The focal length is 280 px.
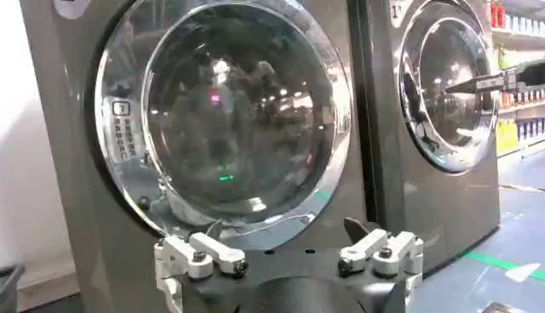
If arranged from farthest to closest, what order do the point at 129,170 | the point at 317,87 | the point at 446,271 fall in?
the point at 446,271 → the point at 317,87 → the point at 129,170

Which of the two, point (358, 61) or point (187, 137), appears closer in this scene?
point (187, 137)

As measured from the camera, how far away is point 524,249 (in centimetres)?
94.8

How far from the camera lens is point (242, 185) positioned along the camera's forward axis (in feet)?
2.000

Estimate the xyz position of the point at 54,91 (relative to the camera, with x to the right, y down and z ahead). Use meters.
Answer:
(-0.351, -0.106, 0.451)

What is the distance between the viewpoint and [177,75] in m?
0.537

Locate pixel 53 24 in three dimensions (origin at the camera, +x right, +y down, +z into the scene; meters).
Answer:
(-0.341, -0.208, 0.438)

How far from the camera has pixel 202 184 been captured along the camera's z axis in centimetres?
57.1

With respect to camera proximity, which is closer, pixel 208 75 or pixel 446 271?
pixel 208 75

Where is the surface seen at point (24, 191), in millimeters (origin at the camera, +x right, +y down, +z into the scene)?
(-1013, 144, 1146)

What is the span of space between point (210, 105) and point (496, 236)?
1.168 meters

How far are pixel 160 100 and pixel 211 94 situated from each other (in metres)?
0.104

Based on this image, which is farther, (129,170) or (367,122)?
(367,122)

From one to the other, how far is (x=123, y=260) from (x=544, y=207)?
1652 mm

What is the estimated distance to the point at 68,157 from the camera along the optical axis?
46.0 centimetres

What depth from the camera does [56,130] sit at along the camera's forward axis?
457 millimetres

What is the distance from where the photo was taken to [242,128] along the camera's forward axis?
0.610 m

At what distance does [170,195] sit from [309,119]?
0.342m

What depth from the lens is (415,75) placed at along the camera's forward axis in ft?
2.688

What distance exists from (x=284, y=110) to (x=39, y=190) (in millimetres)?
1166

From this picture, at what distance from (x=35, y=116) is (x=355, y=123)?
127.8 centimetres

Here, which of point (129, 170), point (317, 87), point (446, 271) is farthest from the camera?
point (446, 271)

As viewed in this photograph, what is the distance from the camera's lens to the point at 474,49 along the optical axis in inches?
37.90
